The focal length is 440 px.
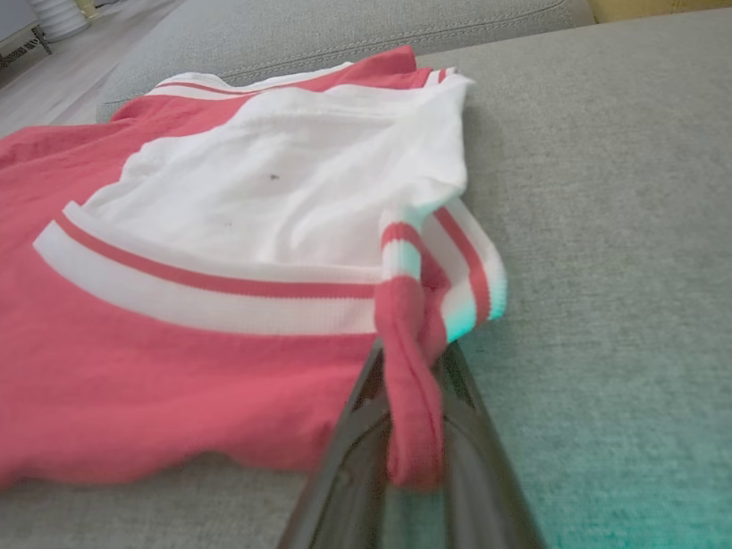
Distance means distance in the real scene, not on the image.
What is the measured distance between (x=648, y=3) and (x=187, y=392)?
1.526 feet

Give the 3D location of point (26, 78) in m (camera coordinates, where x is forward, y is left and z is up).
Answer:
(2.365, 1.675, 0.967)

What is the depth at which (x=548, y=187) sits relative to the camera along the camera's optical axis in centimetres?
13.2

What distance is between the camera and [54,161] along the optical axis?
0.729ft

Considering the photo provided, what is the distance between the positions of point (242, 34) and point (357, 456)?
20.06 inches

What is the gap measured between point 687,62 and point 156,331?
0.715ft

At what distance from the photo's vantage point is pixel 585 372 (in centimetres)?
8.8

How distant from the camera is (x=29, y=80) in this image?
2.29 meters

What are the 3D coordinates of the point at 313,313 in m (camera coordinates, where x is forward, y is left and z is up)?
(0.108, 0.013, -0.010)

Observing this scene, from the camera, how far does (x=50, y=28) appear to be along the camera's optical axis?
2.81 metres

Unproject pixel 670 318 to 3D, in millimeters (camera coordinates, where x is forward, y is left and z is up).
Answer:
(92, -68, -10)

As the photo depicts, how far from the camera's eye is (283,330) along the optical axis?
10.8cm

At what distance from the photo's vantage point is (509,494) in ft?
0.19

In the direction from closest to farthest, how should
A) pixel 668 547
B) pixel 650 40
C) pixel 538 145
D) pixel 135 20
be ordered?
1. pixel 668 547
2. pixel 538 145
3. pixel 650 40
4. pixel 135 20

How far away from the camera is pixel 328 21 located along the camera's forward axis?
452 mm

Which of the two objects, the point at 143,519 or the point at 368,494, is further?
the point at 143,519

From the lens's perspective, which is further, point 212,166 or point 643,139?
point 212,166

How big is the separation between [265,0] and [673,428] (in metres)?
0.57

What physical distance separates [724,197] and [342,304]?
0.350ft

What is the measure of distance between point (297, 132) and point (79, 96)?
210.6 centimetres

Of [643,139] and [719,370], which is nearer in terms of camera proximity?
[719,370]

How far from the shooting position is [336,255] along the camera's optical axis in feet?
0.38

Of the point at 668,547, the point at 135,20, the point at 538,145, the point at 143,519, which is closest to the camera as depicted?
the point at 668,547
